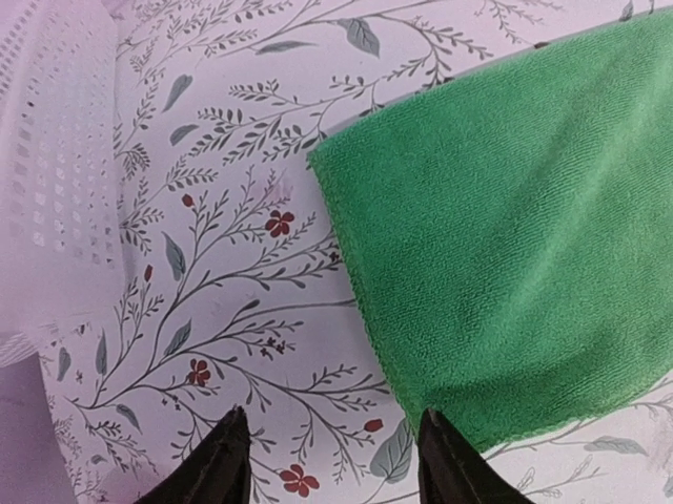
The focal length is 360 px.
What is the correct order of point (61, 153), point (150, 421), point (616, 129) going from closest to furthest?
point (616, 129)
point (61, 153)
point (150, 421)

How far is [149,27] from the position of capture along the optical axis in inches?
9.87

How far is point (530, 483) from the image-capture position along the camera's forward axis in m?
0.114

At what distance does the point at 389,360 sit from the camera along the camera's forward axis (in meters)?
0.133

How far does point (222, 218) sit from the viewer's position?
0.601ft

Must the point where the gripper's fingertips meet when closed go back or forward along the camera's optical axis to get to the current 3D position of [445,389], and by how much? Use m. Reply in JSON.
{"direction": "forward", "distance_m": 0.031}

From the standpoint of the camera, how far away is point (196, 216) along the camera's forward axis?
0.190 meters

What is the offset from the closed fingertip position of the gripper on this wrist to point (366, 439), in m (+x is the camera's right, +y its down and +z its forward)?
(0.014, 0.032, 0.047)

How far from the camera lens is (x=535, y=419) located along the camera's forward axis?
113 millimetres

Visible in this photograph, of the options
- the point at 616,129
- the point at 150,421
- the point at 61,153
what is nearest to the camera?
the point at 616,129

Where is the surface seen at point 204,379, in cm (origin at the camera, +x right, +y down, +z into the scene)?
(-6.8, 7.0, 17.2)

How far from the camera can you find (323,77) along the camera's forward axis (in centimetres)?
17.8

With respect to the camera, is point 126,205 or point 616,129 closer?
point 616,129

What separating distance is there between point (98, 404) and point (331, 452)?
0.174 m

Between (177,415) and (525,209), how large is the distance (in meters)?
0.202

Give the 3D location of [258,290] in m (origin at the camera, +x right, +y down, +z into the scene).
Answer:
(-0.036, 0.021, 0.170)

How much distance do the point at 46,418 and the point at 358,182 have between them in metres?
0.328

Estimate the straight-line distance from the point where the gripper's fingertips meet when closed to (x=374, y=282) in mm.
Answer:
62

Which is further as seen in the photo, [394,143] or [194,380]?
[194,380]

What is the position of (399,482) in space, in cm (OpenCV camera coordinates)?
(2.9, 10.3, 13.3)

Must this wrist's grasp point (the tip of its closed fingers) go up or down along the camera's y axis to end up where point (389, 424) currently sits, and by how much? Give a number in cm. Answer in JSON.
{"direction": "down", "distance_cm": 2.4}

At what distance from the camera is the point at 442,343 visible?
0.420 ft

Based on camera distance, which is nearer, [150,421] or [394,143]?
[394,143]

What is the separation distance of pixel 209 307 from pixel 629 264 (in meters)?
0.195

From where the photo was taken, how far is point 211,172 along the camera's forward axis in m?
0.191

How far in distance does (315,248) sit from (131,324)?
13.0cm

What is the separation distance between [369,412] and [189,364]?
0.326ft
